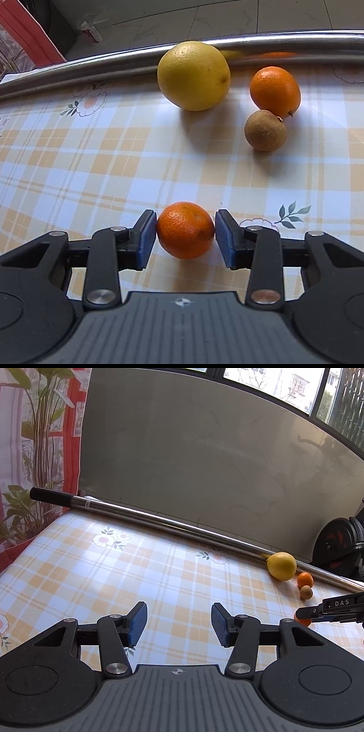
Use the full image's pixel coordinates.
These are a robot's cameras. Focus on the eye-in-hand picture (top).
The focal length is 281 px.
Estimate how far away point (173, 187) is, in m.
0.20
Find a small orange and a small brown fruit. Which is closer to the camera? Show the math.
Small orange: pixel (184, 230), depth ~ 12.6 cm
Small brown fruit: pixel (265, 130), depth ~ 17.4 cm
Compare the depths: 12.6 < 17.4
Answer: small orange
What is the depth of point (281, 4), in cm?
104.8
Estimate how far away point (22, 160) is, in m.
0.29
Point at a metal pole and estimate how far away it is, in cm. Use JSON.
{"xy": [334, 40], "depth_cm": 19.3}
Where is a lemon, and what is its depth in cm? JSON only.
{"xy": [193, 76], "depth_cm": 19.7}
